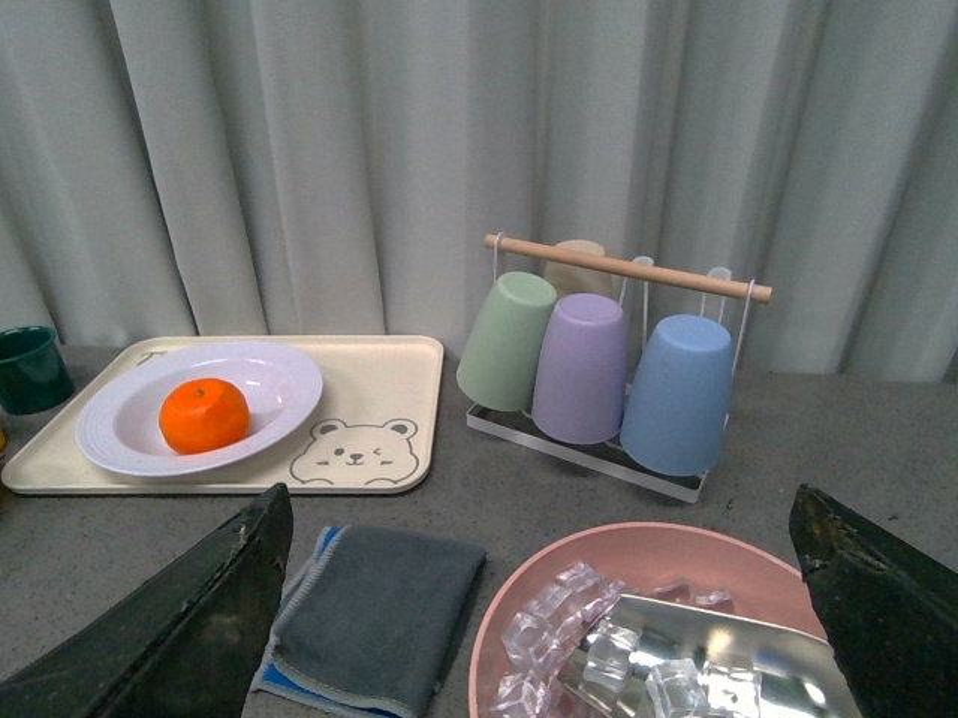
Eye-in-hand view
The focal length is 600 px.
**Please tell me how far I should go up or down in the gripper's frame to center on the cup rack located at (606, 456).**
Down 26.5 centimeters.

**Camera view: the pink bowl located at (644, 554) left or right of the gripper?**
Right.

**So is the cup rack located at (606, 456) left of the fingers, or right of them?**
Right.

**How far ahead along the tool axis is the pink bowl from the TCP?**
16.8 centimeters.

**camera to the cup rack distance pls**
52.9 centimeters.

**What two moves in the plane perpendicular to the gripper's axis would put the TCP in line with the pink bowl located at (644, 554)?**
Right 8.7 centimeters / down 19.7 centimeters.

